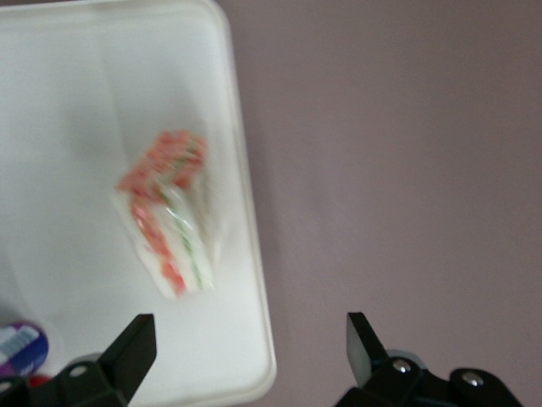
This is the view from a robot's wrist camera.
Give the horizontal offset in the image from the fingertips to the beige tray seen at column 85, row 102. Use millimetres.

158 millimetres left

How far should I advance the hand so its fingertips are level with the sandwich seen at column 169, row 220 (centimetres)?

10 centimetres

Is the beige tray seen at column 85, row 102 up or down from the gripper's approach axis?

up

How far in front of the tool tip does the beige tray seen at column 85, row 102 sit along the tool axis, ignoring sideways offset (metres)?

0.15 metres

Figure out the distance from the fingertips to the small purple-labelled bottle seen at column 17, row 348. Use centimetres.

25 centimetres

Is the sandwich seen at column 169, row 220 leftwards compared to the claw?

yes

